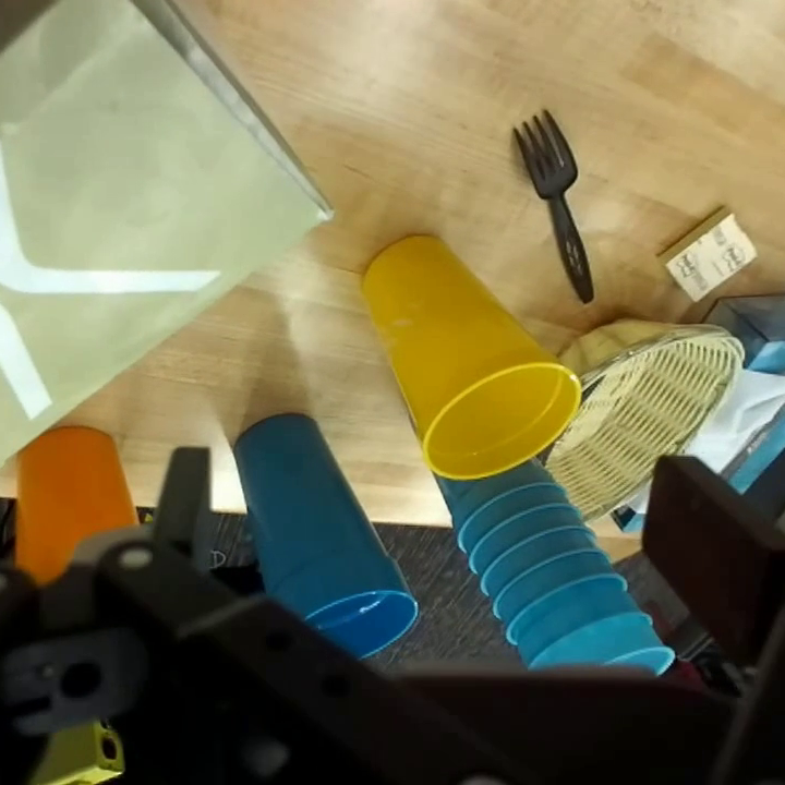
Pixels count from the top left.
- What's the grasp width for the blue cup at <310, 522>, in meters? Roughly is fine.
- 0.07 m
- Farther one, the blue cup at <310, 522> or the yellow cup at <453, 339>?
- the blue cup
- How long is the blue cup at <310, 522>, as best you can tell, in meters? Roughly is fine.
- 0.17 m
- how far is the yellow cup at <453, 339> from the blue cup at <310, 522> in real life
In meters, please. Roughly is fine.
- 0.15 m
